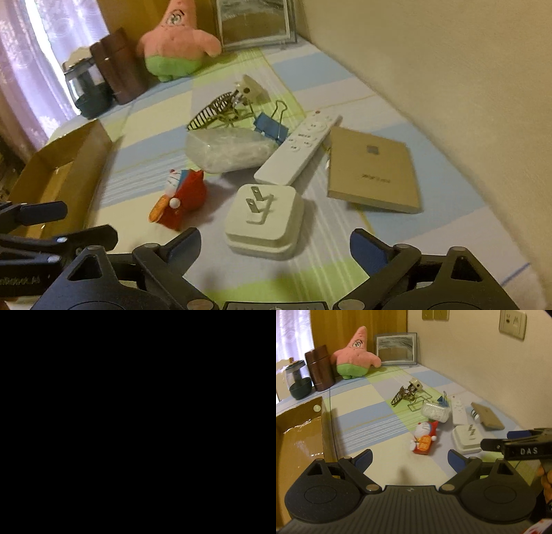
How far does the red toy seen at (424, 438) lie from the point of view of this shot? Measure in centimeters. I'd say 22.7 centimetres.
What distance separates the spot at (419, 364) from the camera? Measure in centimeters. About 63.0 centimetres from the camera.
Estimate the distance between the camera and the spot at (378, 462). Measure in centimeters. Roughly 23.1 centimetres.
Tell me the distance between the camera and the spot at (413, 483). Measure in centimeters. I'd estimate 20.0 centimetres.
